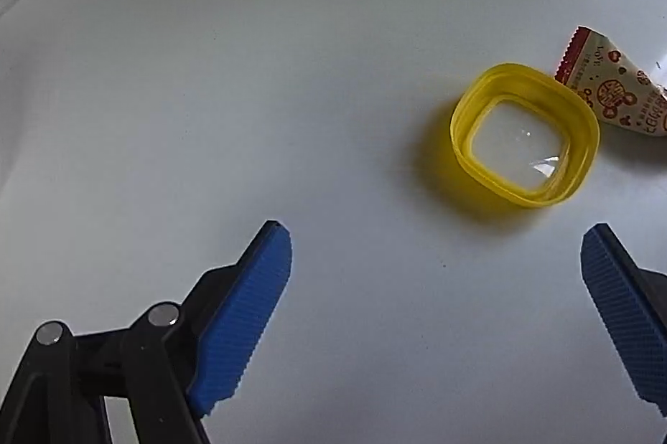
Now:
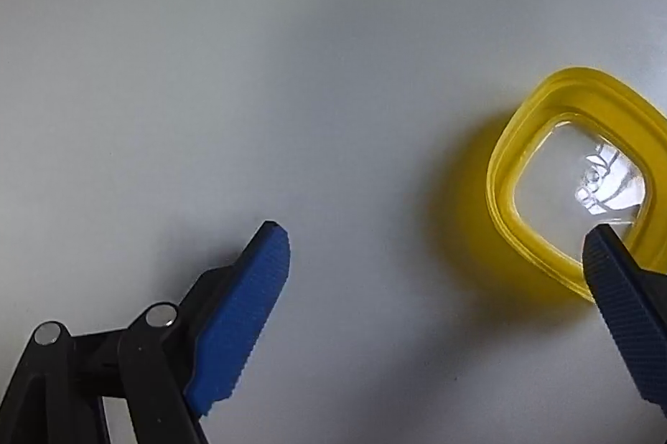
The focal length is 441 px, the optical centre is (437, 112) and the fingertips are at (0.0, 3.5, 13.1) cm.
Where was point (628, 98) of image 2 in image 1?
[543, 81]
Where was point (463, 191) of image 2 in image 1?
[434, 156]
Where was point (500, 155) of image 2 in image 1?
[456, 127]
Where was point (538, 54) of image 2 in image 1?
[482, 61]
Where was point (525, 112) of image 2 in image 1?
[470, 97]
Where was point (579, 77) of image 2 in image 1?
[508, 70]
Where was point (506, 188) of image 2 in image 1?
[466, 146]
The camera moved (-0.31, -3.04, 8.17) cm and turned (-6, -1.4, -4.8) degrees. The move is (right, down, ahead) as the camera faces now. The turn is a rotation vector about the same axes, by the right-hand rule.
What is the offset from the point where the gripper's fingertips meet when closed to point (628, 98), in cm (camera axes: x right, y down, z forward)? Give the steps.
Same point in image 1: (543, 81)
Lens distortion: too large to triangulate
Estimated depth ≈ 14.6 cm
Right of the camera ≈ 6.8 cm
Down from the camera ≈ -0.5 cm
Offset = (right, down, depth) - fingertips = (6.8, -0.5, 14.6) - (0.0, 3.5, 13.1) = (6.8, -4.0, 1.5) cm
Would the fingertips close on that exact spot? no
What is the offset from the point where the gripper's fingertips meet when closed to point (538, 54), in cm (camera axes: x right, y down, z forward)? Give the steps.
Same point in image 1: (482, 61)
Lens distortion: small
Corrected for the turn = (482, 61) rotated by (6, 1.4, 4.8) degrees = (500, 18)
Parallax in x = 500 - 538 = -38 px
Pixels from centre = 500 - 437 = 63 px
Depth = (focal length · move right - pixels from centre · move ahead) / parallax = (441 · (-0.31) - 63 · 8.17) / (-38) = (-136.71 - 514.71) / (-38) = -651.42 / (-38) = 17.1 cm
Right of the camera ≈ 4.1 cm
Down from the camera ≈ -2.3 cm
Offset = (right, down, depth) - fingertips = (4.1, -2.3, 17.1) - (0.0, 3.5, 13.1) = (4.1, -5.8, 4.0) cm
Would the fingertips close on that exact spot? no
